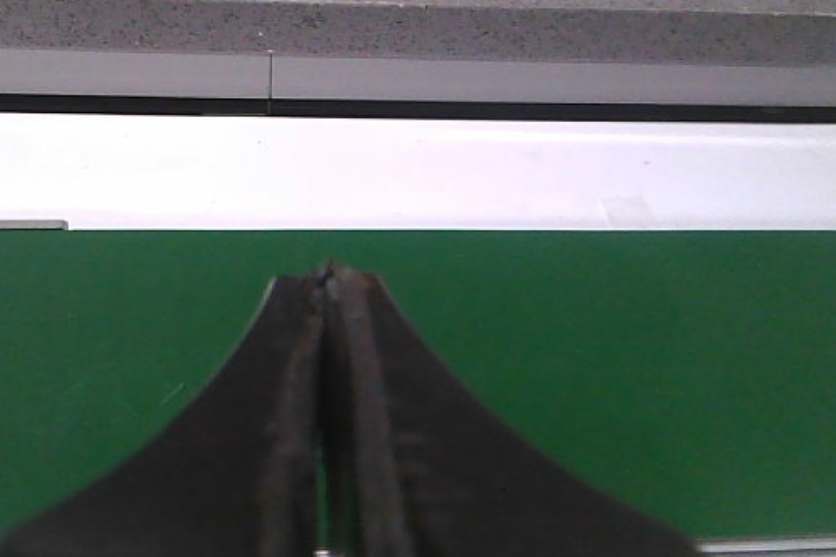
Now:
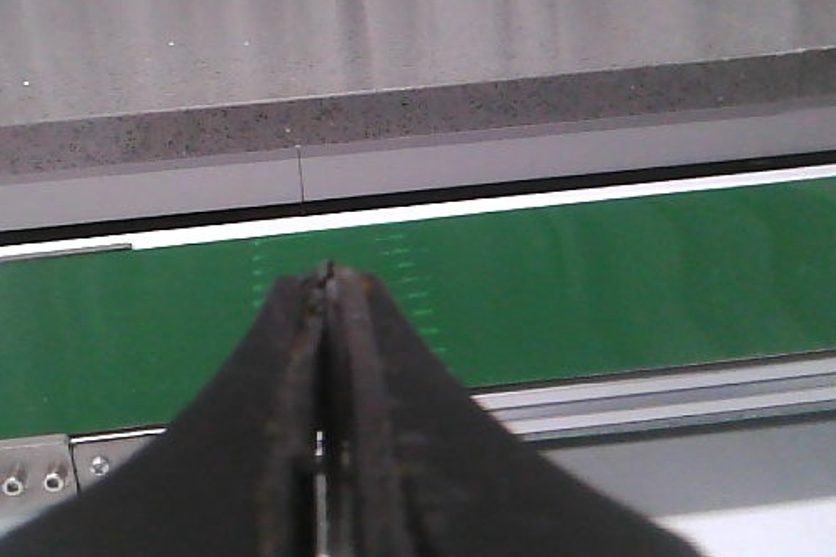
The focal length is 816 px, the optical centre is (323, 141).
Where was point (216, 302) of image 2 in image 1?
[156, 341]
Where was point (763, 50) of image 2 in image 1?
[820, 5]
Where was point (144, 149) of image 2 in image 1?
[90, 34]
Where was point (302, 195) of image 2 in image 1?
[270, 94]
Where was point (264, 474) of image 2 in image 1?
on the gripper
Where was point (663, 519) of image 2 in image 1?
out of view
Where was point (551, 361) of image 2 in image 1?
hidden
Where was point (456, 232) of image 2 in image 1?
[435, 257]
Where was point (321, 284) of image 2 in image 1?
on the gripper
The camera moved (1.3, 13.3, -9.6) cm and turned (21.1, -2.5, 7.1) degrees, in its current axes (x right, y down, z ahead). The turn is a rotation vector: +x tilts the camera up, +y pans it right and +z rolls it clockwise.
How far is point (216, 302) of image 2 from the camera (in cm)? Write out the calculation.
Match in image 1: (156, 341)
Lens distortion: small
With the camera's turn undone = (156, 341) rotated by (-21.1, 2.5, -7.1) degrees = (217, 728)
Disparity in y = 728 - 302 = 426 px
Pixels from centre = 728 - 141 = 587 px
Depth = (focal length * move down - pixels from centre * move ahead) / disparity = (816 * 13.3 - 587 * (-9.6)) / 426 = (10852.8 - (-5635.2)) / 426 = 16488 / 426 = 38.7 cm
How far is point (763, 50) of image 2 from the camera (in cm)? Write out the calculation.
Match in image 1: (820, 5)
Lens distortion: small
With the camera's turn undone = (820, 5) rotated by (-21.1, 2.5, -7.1) degrees = (864, 244)
Disparity in y = 244 - 50 = 194 px
Pixels from centre = 244 - 141 = 103 px
Depth = (focal length * move down - pixels from centre * move ahead) / disparity = (816 * 13.3 - 103 * (-9.6)) / 194 = (10852.8 - (-988.8)) / 194 = 11841.6 / 194 = 61.0 cm
